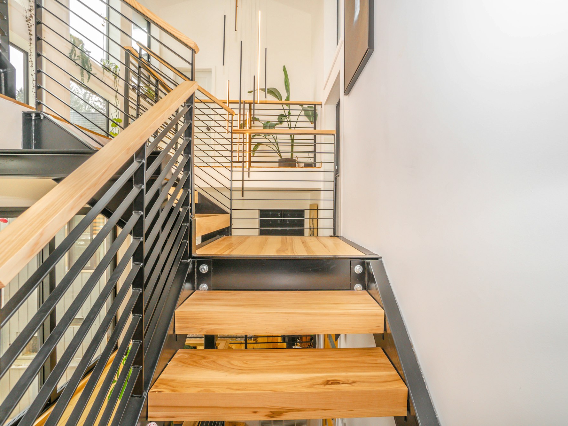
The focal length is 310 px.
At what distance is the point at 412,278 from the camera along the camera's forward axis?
1.18 meters

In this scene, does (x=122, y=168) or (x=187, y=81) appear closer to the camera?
(x=122, y=168)

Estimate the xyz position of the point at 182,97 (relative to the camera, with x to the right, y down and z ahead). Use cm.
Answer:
(-43, -49, 134)

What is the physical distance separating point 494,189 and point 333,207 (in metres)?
2.80

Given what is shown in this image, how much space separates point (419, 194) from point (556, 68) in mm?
611

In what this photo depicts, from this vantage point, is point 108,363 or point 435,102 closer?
point 435,102

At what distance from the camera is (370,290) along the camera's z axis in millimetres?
1527

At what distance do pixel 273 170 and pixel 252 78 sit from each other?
3.61 metres

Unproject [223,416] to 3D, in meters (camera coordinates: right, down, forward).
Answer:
(-0.19, 0.65, 1.00)

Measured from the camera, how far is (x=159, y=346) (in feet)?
3.78

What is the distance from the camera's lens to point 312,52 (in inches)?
242

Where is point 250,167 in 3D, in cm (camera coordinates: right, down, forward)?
(-47, -64, 443)

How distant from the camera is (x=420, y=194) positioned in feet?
3.70

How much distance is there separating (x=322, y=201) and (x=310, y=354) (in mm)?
3562

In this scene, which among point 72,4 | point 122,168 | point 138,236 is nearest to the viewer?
point 138,236

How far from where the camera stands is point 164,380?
1058mm

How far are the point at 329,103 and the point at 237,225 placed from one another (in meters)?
3.44

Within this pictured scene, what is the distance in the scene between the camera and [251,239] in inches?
107

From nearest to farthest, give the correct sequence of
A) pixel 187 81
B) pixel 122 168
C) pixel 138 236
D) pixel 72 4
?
pixel 138 236 < pixel 122 168 < pixel 187 81 < pixel 72 4

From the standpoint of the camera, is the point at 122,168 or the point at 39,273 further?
the point at 122,168

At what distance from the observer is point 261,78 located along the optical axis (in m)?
6.70

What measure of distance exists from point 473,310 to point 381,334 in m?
0.59

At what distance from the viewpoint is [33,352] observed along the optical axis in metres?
3.41
